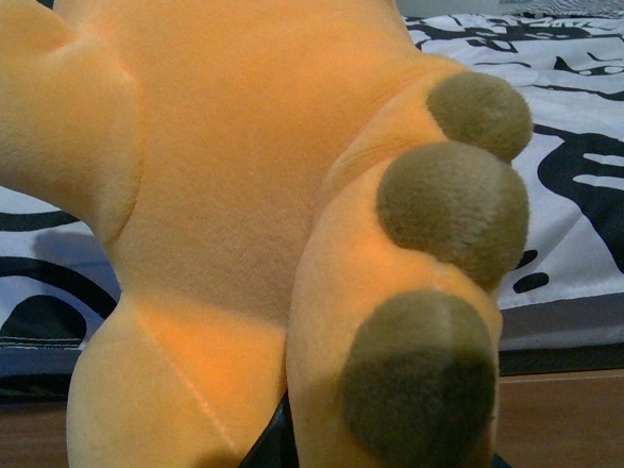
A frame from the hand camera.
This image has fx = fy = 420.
Can you tell if the point at (x=513, y=98) is closer to the camera than the point at (x=30, y=69)? (yes/no) Yes
How long would a straight line from the point at (x=513, y=98) to the orange-yellow plush animal at (x=238, y=189) be? It comes to 54 mm.
What's the depth of the orange-yellow plush animal at (x=238, y=189) in this frame? It's about 89 mm away.
how far apart the point at (x=30, y=69) and the point at (x=187, y=232) 50 mm or so.
What's the camera depth reading for the point at (x=289, y=228)? About 86 mm from the camera.
What's the extra depth of the point at (x=145, y=69) beyond the point at (x=280, y=438)? Just about 33 mm.
For this image, determine the depth of the point at (x=187, y=232). Depth: 95 mm.
